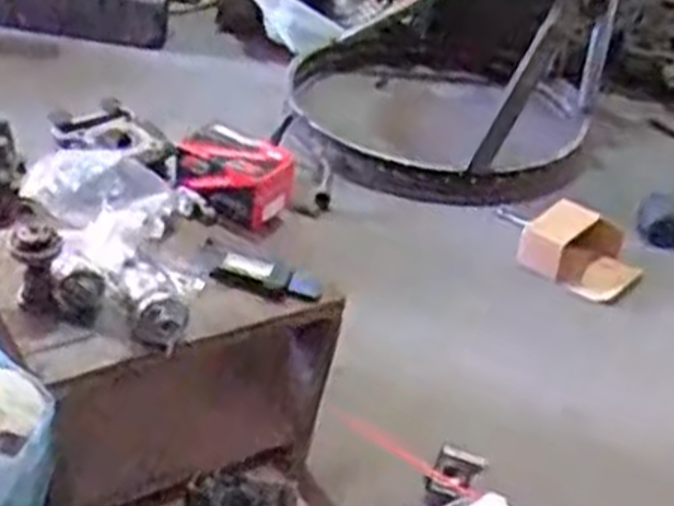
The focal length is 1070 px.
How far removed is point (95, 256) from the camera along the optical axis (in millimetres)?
875

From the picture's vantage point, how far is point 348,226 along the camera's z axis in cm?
141.7

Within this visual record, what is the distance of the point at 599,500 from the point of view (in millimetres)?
1056

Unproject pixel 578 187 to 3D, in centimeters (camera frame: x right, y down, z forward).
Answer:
(34.6, -9.4, 157.9)

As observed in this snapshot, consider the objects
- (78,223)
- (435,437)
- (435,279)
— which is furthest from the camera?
(435,279)

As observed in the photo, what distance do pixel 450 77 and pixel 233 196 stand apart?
3.056 feet

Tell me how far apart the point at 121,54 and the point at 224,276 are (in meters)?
1.06

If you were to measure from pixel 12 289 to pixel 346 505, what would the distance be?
38.2cm

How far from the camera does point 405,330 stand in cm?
137.7

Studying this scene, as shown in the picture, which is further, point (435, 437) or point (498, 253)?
point (498, 253)

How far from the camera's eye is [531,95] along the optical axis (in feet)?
5.64

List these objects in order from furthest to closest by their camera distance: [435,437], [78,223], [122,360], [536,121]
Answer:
[536,121] > [435,437] > [78,223] > [122,360]

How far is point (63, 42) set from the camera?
182.8cm

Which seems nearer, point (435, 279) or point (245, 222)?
point (245, 222)

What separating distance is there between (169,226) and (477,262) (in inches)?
21.43

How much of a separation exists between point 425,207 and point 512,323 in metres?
0.22

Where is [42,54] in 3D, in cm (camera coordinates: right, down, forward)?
(-51.0, -34.4, 182.7)

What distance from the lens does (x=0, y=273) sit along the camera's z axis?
2.913ft

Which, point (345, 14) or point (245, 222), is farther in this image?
point (345, 14)

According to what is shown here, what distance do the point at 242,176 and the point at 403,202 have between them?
0.55 m

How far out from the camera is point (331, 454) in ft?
3.42

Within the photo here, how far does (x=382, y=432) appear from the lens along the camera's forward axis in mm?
1063

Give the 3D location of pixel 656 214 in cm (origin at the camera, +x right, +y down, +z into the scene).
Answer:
(40.7, -4.9, 140.9)
